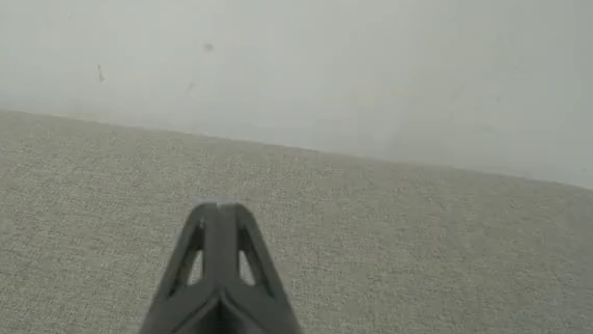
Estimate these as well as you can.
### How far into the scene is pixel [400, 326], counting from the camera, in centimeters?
Around 30.9 cm.

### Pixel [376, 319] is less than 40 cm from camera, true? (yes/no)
Yes.

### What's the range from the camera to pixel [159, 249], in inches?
It's about 12.7 in away.

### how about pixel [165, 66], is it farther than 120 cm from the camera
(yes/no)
No.

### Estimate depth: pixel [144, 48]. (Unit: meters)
0.554 m.

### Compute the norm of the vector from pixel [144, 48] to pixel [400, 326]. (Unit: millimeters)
Approximately 405 mm.

